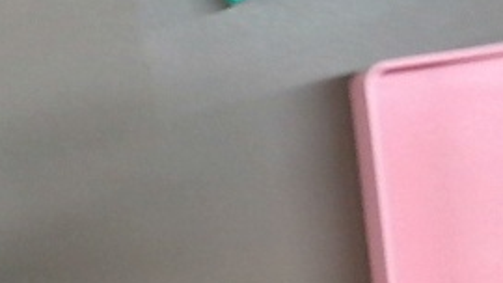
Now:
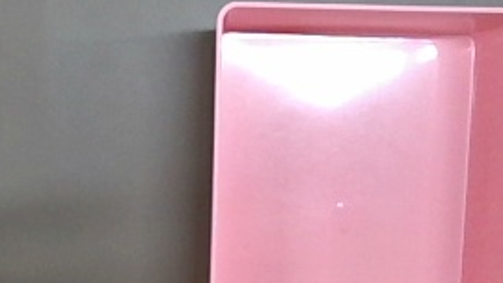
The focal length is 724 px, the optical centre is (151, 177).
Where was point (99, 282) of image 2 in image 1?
out of view
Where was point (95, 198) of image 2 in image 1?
[242, 277]
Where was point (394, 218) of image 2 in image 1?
out of view
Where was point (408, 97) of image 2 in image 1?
out of view
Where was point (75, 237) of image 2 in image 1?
out of view
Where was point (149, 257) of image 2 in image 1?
out of view
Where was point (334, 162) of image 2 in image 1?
out of view
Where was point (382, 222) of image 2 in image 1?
out of view
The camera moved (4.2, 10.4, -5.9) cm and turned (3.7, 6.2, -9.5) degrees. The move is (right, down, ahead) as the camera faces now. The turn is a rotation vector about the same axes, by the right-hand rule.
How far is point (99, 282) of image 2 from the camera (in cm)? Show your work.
Match in image 1: out of view, so can't triangulate
Depth by eye: about 63.8 cm
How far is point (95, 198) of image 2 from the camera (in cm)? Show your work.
Match in image 1: (242, 277)
Lens distortion: small
With the camera's turn undone = (242, 277) rotated by (-3.7, -6.2, 9.5) degrees = (142, 331)
Parallax in y = 331 - 198 = 133 px
Pixels from centre = 331 - 177 = 154 px
Depth = (focal length * move down - pixels from centre * move ahead) / parallax = (724 * 10.4 - 154 * (-5.9)) / 133 = (7529.6 - (-908.6)) / 133 = 8438.2 / 133 = 63.4 cm
